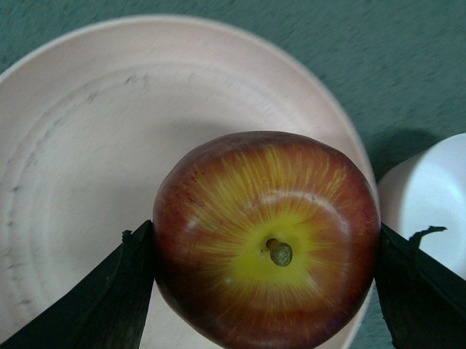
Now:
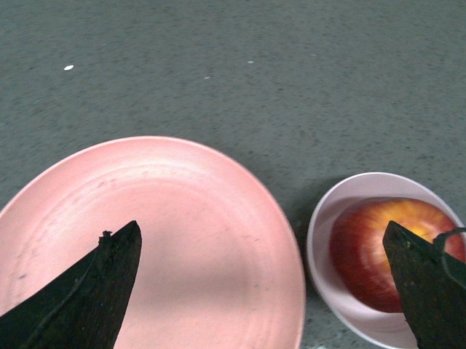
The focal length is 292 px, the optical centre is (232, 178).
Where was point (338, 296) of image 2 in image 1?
hidden
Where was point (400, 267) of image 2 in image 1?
on the gripper
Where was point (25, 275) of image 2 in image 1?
[19, 187]
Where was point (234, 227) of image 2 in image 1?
hidden
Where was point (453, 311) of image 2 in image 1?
on the gripper
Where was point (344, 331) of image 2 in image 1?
hidden
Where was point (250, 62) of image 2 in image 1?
out of view
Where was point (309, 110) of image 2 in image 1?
[396, 37]
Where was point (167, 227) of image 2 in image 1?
hidden
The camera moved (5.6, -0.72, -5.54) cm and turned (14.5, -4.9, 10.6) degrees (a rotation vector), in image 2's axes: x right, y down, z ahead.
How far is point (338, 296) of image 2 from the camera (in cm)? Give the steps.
In image 1: hidden, so can't triangulate
Estimated depth: about 20.9 cm
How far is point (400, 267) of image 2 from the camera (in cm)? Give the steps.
In image 1: it moves with the camera, so can't triangulate
Estimated depth: about 9.2 cm
